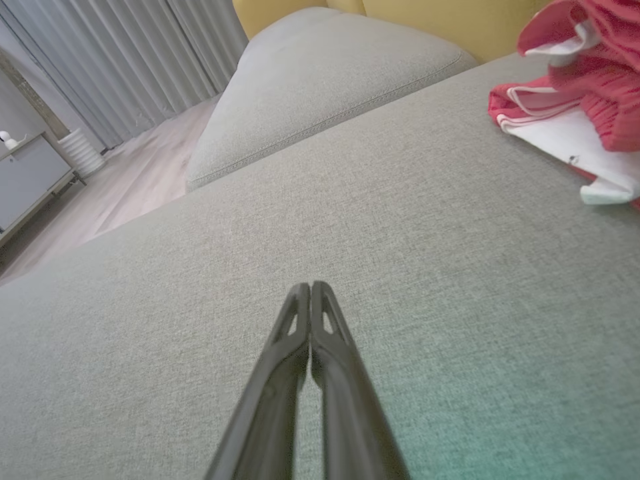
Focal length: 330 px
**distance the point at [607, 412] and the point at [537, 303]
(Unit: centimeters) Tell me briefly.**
The straight-line distance between the point at [607, 412] and the point at [537, 303] is 4.5 cm.

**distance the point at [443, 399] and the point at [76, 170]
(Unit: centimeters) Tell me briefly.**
The straight-line distance between the point at [443, 399] and the point at [76, 170] is 342.7 cm.

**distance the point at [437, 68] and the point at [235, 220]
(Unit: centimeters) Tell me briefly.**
The straight-line distance between the point at [437, 68] and the point at [235, 220] is 43.1 cm.

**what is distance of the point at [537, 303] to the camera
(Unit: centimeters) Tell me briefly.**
In this image, the depth of the point at [537, 303] is roughly 13.6 cm.

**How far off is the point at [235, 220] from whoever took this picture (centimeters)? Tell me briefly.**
Along the camera's viewing axis, the point at [235, 220] is 27.6 cm out.

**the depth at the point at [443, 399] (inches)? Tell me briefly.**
Seen from the camera, the point at [443, 399] lies at a depth of 4.8 in.

